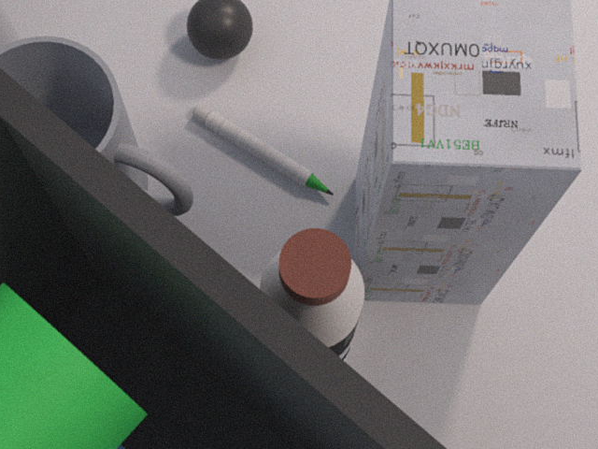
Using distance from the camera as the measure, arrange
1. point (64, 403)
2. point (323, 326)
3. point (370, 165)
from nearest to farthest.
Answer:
point (64, 403)
point (323, 326)
point (370, 165)

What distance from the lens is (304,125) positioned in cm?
59.8

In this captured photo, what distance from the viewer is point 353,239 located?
576mm

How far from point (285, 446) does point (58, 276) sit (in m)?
0.148

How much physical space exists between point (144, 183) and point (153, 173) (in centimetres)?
7.9

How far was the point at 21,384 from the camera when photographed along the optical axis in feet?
1.037

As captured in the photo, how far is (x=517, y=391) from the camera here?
0.549 m

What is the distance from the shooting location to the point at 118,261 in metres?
0.440

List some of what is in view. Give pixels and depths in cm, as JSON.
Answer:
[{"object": "pen", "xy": [258, 148], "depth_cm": 58.3}, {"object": "ball", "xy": [220, 28], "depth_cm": 57.7}, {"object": "box", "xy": [463, 144], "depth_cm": 37.6}, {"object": "bottle", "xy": [318, 286], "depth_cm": 41.2}]

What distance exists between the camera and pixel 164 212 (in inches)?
13.63

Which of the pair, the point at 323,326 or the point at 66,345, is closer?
the point at 66,345

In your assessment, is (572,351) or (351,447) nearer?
(351,447)

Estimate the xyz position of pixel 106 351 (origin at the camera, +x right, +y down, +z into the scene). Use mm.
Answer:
(-104, 69, 550)

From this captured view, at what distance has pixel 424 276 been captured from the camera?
514 mm

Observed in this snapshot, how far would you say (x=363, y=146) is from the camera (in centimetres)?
53.4

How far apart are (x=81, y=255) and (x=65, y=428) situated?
0.657 feet

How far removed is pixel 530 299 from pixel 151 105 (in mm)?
247

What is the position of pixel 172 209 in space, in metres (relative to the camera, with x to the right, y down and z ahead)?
(-0.067, -0.008, 0.537)
